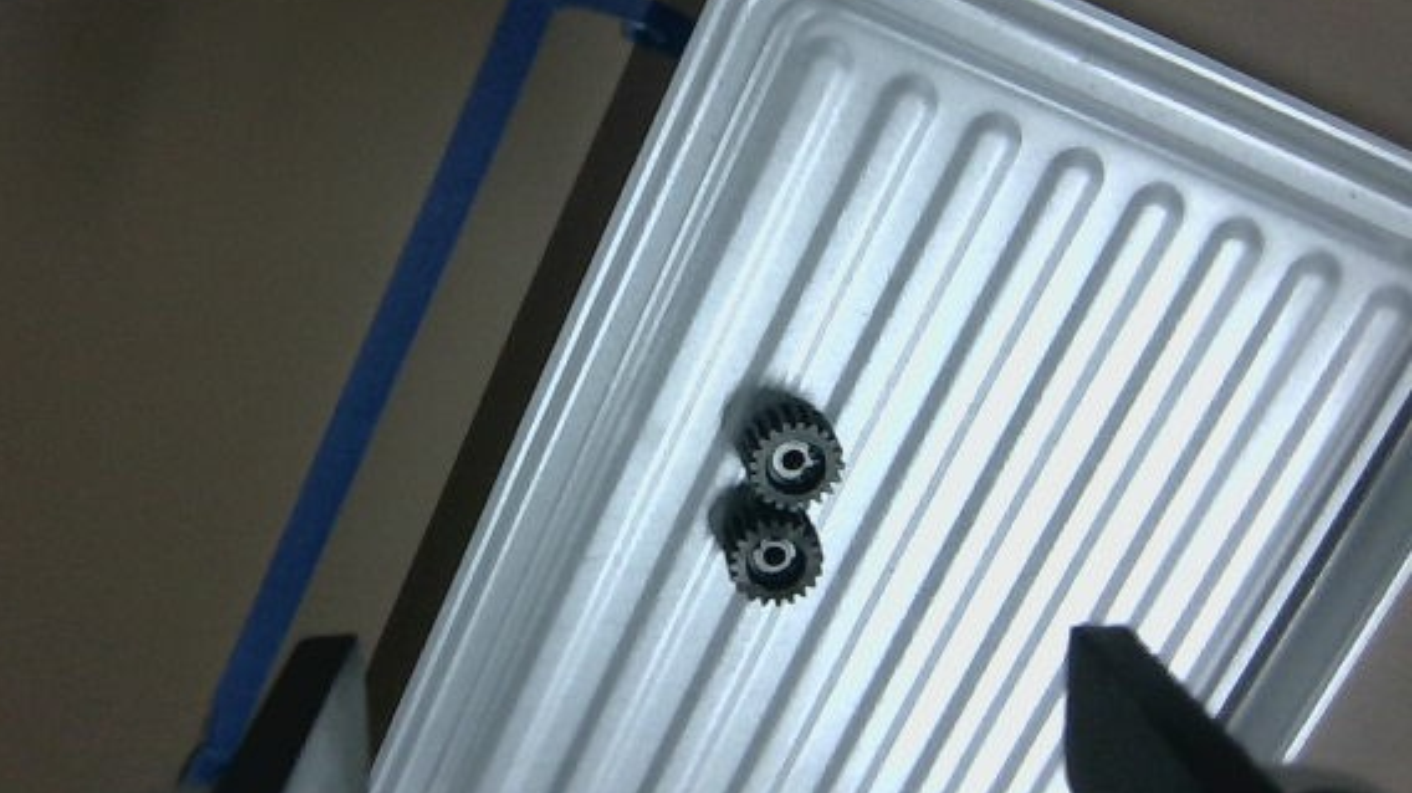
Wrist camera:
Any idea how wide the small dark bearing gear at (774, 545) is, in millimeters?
23 millimeters.
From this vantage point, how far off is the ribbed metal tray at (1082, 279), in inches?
10 inches.
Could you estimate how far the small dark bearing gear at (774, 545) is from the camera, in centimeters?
26 centimeters.
